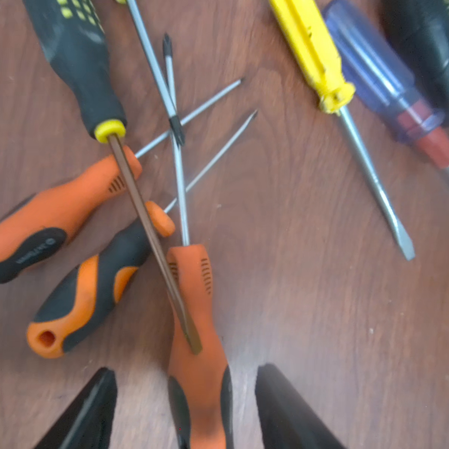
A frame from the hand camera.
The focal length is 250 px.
Along the gripper's pointing direction, the orange-handled screwdriver @ x=43, y=223 lies ahead of the fingertips by 0.03 metres.
The left/right gap between the gripper fingers and the orange-handled screwdriver @ x=43, y=223 measures 0.06 metres to the left.
For the fingers to point right at the orange-handled screwdriver @ x=43, y=223, the wrist-cam view says move up.
